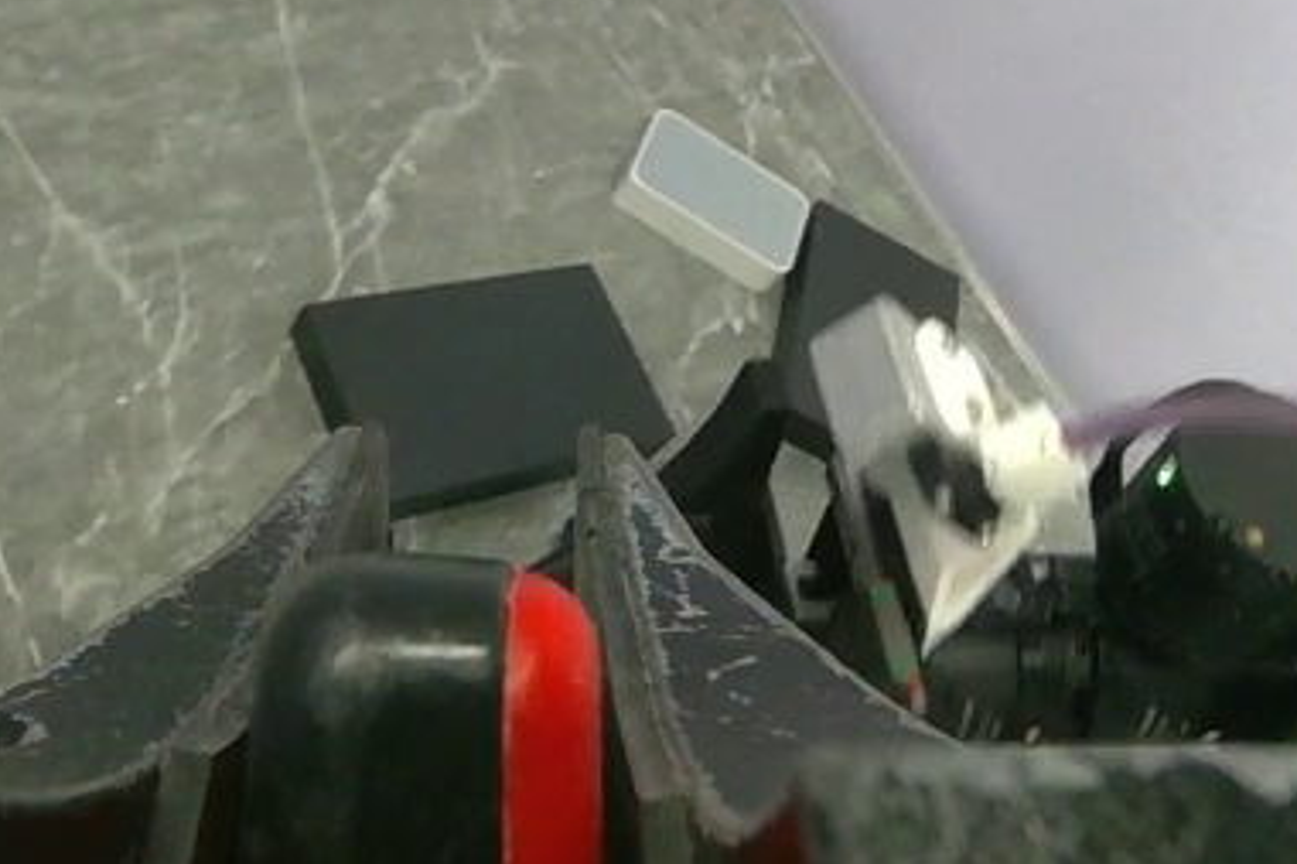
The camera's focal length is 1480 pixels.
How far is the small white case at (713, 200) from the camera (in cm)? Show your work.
True span ≈ 10.5 cm
Opposite edges: (637, 153), (797, 252)
Apparent span = √((797 - 637)² + (252 - 153)²) = 188 px
Depth = focal length · true span / apparent span = 1480 · 10.5 / 188 = 82.7 cm
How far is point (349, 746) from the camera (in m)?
0.082
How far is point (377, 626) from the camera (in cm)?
8.5
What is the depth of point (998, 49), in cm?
93.3
